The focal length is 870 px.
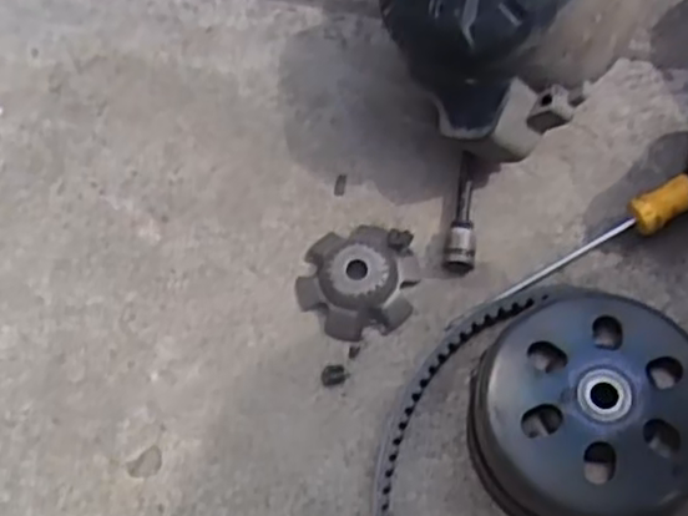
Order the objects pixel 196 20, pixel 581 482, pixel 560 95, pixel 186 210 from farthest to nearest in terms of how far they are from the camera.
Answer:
pixel 196 20
pixel 186 210
pixel 560 95
pixel 581 482

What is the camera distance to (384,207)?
0.615m

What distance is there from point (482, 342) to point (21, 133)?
1.255 feet

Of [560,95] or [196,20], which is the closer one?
[560,95]

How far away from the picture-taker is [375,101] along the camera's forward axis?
0.654 m

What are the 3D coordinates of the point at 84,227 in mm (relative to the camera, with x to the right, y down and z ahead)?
(-187, -22, 633)

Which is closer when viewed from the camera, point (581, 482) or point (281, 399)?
point (581, 482)

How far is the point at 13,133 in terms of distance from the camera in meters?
0.674

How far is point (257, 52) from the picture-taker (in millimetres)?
674

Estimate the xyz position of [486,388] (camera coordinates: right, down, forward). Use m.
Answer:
(0.080, 0.073, 0.487)

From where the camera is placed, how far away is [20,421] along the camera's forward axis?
0.574 metres

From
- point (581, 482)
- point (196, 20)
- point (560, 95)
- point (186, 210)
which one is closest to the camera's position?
point (581, 482)

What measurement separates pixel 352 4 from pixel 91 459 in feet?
1.269

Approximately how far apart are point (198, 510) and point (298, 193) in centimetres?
22.9

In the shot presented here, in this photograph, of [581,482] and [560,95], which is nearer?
[581,482]

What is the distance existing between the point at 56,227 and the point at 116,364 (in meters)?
0.120

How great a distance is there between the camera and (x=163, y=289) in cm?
60.2

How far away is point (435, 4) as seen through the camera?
53.4 centimetres

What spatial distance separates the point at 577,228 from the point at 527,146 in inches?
2.69

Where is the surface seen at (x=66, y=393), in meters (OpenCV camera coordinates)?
(-0.183, 0.090, 0.578)

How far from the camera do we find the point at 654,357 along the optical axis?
1.585 ft

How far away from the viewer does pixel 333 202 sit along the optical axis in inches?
24.39

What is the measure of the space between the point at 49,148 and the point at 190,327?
190 millimetres
